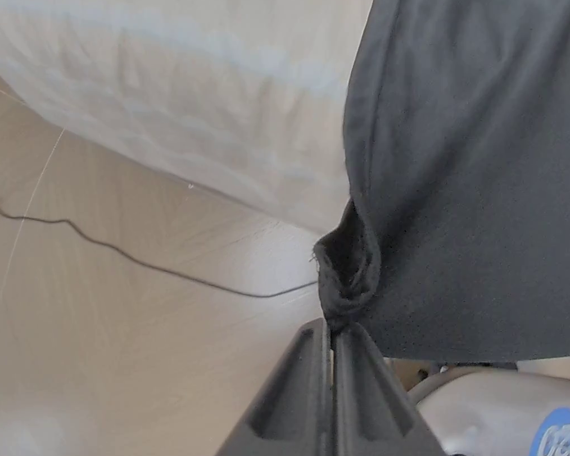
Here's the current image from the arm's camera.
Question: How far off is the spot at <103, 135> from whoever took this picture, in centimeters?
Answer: 32.1 centimeters.

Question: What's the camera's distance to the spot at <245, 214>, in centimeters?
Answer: 55.9 centimeters.

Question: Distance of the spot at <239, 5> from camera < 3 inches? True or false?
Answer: False.

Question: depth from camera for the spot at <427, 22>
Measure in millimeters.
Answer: 116 millimeters.

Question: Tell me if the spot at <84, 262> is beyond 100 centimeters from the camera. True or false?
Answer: False.

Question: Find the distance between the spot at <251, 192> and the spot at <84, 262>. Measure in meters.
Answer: 0.522 meters.

